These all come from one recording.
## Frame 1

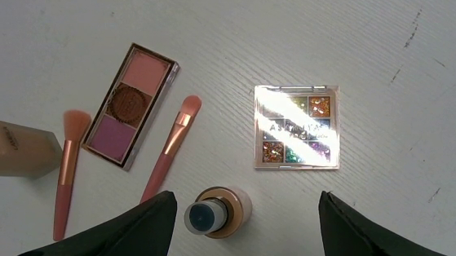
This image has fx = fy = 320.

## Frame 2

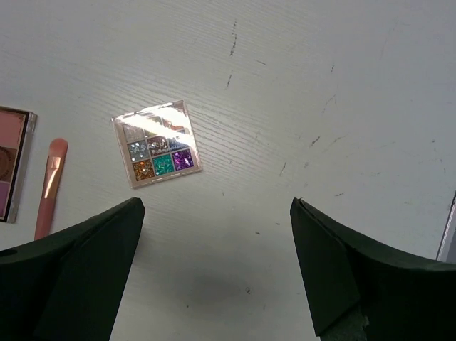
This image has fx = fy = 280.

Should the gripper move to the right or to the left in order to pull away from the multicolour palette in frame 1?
Left
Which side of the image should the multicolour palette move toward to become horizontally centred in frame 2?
Right
